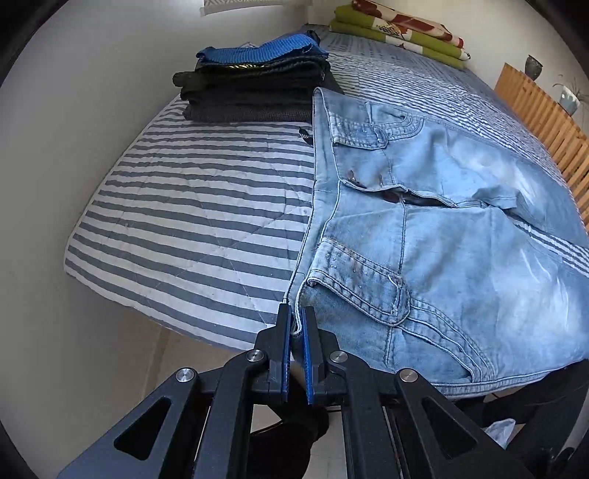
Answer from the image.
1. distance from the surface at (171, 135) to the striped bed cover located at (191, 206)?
216 mm
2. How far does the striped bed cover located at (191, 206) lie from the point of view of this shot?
271 mm
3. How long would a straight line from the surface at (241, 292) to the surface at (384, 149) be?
273 mm
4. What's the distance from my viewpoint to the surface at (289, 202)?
264 mm
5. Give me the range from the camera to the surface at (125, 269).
230 mm
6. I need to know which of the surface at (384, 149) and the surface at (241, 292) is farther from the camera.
the surface at (384, 149)
